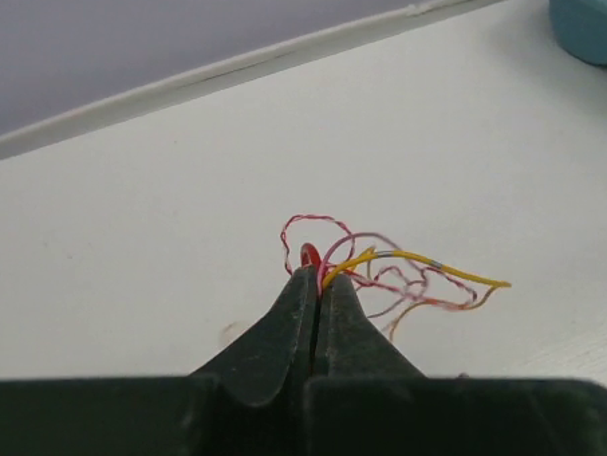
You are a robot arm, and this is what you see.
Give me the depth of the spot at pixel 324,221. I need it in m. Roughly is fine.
0.46 metres
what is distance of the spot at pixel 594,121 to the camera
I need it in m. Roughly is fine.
0.49 metres
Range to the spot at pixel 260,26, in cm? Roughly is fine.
57 centimetres
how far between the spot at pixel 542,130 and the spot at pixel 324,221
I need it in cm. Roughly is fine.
23 centimetres
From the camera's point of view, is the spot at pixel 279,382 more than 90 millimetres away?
No
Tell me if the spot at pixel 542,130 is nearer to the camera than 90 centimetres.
Yes
